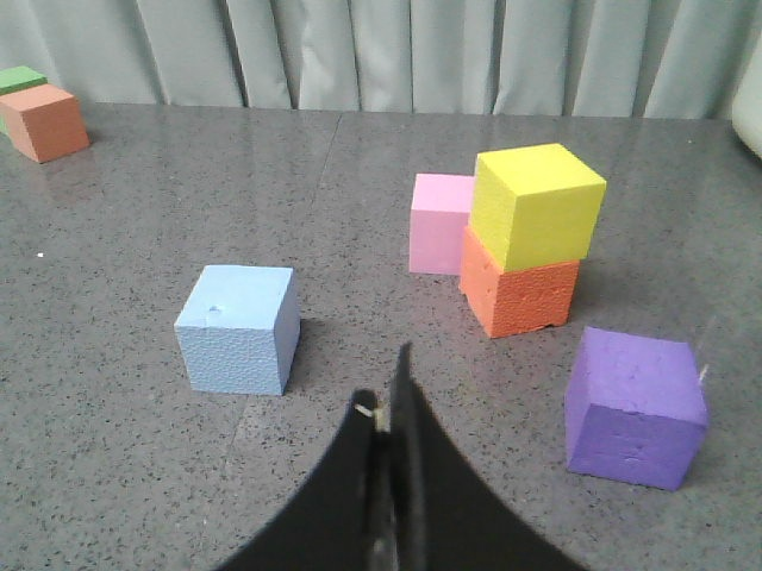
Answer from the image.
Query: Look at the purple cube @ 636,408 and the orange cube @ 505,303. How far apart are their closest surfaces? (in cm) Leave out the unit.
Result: 6.2
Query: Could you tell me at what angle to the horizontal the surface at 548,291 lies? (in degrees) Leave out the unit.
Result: 89
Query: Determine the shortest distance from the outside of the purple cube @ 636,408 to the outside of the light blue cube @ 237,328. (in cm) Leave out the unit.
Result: 17.2
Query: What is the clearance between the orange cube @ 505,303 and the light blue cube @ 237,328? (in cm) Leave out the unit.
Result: 12.7
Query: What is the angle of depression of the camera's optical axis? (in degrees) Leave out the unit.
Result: 39
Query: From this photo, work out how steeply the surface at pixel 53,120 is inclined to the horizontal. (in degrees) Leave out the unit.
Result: 89
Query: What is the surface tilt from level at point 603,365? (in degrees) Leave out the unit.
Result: 1
